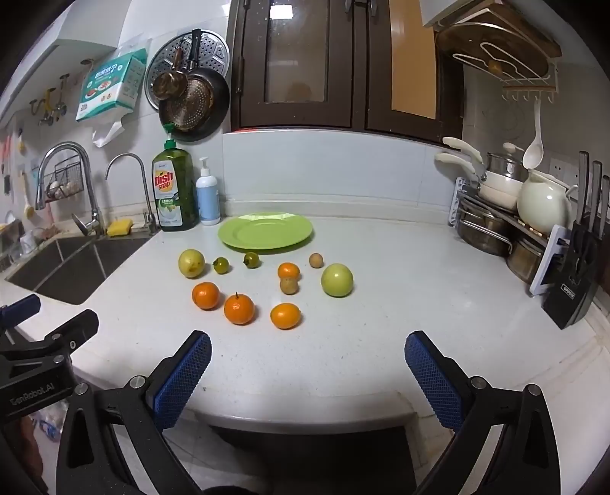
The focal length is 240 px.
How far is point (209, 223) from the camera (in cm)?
59.8
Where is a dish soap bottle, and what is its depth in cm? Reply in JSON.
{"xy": [172, 165], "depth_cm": 48.0}
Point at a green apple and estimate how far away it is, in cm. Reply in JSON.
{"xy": [337, 279], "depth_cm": 33.6}
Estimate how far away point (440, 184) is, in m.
0.631
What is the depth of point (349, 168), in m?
0.618
